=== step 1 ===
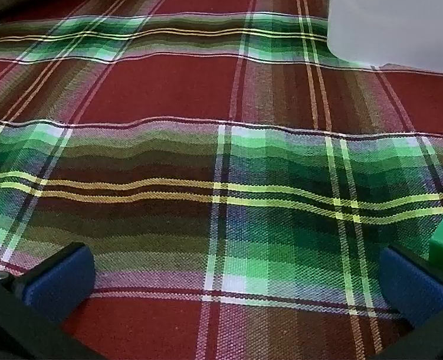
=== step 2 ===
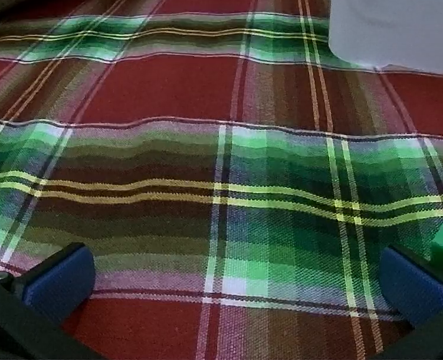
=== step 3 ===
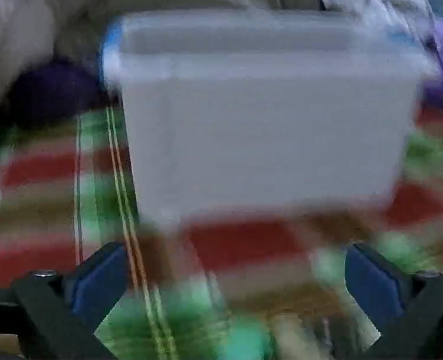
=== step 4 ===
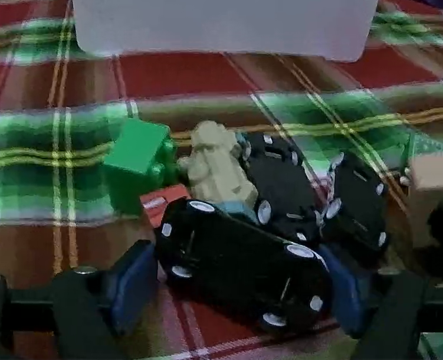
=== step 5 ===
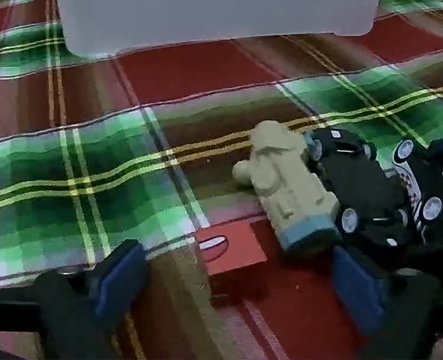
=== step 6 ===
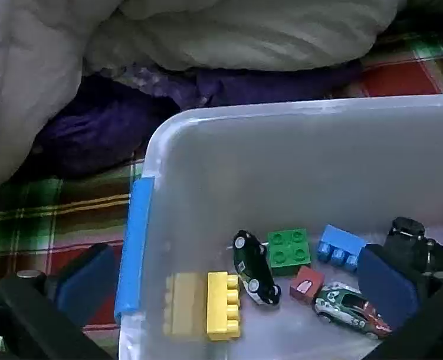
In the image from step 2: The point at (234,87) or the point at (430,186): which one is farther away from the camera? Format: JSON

{"result": "point at (234,87)"}

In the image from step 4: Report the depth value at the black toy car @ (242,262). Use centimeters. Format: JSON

{"result_cm": 14.4}

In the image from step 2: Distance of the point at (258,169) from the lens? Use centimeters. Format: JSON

{"result_cm": 17.8}

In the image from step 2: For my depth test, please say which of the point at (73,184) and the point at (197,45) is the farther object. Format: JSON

{"result": "point at (197,45)"}

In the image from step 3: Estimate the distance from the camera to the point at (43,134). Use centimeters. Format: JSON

{"result_cm": 52.2}

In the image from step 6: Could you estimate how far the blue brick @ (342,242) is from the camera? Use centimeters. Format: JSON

{"result_cm": 32.8}

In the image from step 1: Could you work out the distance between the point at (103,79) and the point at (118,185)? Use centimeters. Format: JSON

{"result_cm": 10.1}

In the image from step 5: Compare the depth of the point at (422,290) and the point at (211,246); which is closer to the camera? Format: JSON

{"result": "point at (422,290)"}

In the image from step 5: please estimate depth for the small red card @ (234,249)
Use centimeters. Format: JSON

{"result_cm": 14.6}

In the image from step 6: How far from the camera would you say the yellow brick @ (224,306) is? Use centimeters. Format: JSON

{"result_cm": 31.7}

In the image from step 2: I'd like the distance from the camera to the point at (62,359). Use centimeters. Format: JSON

{"result_cm": 6.5}

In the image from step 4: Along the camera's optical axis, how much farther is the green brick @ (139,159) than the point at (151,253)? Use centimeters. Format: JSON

{"result_cm": 4.3}

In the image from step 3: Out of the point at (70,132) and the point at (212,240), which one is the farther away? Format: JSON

{"result": "point at (70,132)"}

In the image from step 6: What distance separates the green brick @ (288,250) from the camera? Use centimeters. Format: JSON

{"result_cm": 33.7}

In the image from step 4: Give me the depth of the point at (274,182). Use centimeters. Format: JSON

{"result_cm": 19.2}

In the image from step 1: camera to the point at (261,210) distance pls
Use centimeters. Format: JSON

{"result_cm": 16.0}

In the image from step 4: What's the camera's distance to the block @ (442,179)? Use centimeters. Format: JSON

{"result_cm": 15.1}

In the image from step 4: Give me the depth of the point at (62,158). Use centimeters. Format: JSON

{"result_cm": 22.1}

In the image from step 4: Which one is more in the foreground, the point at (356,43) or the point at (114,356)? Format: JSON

{"result": "point at (114,356)"}

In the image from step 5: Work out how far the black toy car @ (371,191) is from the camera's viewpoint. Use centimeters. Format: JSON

{"result_cm": 16.5}

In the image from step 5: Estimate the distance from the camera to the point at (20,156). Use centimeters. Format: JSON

{"result_cm": 20.4}

